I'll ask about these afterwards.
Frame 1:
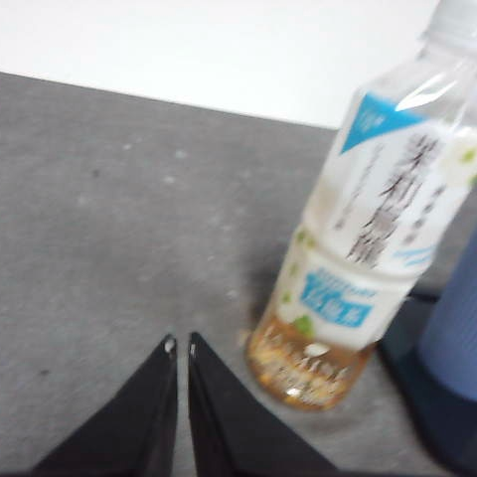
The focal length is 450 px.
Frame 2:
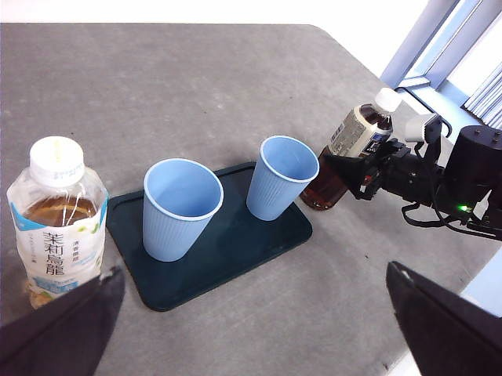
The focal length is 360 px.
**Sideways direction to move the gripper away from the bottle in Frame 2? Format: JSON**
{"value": "right"}

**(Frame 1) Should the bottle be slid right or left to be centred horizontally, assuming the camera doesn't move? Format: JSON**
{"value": "left"}

